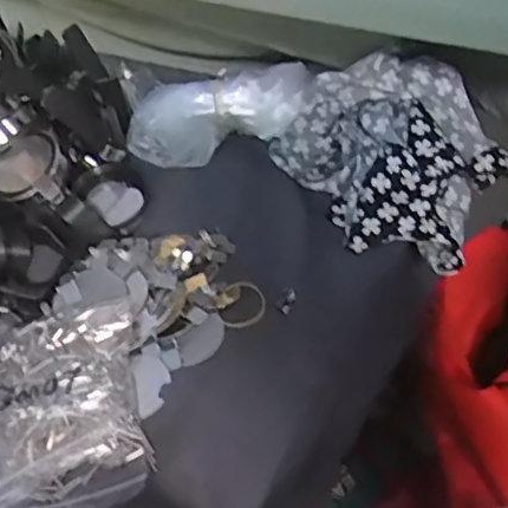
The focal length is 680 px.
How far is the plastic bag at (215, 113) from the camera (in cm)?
69.0
